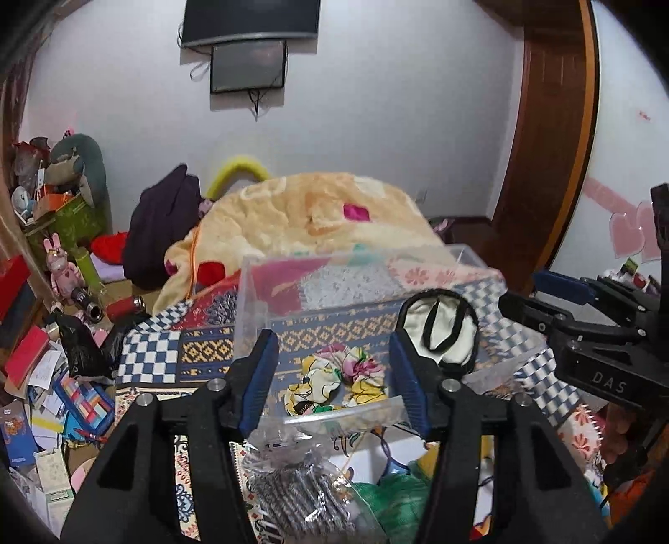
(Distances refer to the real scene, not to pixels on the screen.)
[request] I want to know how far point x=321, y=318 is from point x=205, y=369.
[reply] The distance is about 13.9 centimeters.
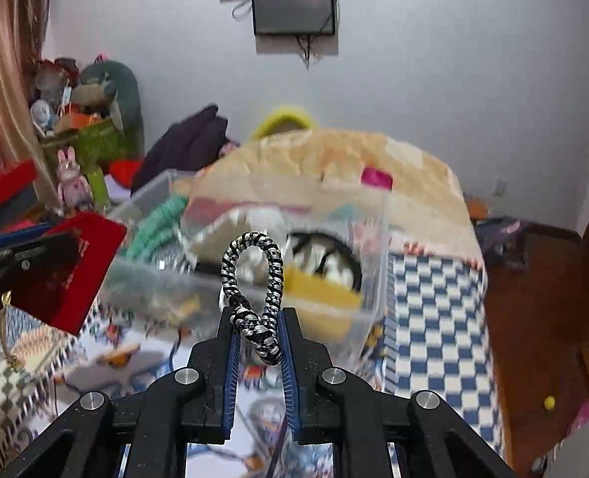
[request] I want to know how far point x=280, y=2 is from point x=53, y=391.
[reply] The distance is about 158.9 centimeters.
